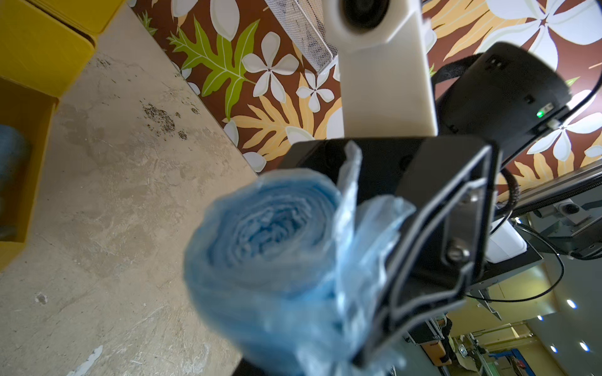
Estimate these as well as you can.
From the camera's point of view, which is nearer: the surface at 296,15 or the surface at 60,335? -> The surface at 60,335 is the nearer one.
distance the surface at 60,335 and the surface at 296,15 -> Roughly 23.3 inches.
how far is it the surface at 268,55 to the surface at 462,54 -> Estimated: 17.6 inches.
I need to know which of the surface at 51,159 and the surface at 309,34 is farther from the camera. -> My answer is the surface at 309,34.
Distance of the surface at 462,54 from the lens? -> About 18.4 inches from the camera.
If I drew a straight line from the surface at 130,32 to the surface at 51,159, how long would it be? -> Roughly 13.5 inches.
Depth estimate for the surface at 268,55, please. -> 21.0 inches from the camera.
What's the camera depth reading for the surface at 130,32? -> I'd estimate 17.1 inches.
